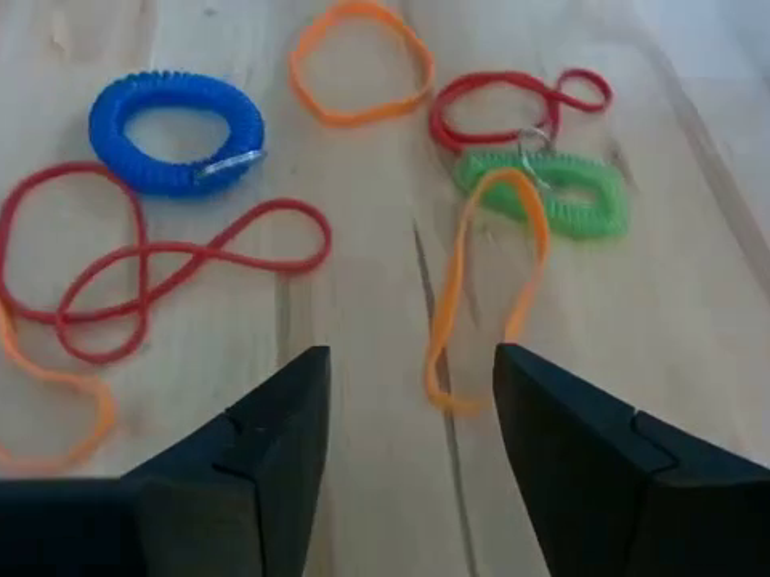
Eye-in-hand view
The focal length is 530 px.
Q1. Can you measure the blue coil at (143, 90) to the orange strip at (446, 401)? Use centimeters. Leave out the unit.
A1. 13.8

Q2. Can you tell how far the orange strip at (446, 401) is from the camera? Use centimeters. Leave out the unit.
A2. 14.1

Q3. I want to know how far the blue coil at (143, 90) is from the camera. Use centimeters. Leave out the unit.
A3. 17.0

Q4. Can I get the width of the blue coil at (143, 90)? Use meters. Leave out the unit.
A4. 0.054

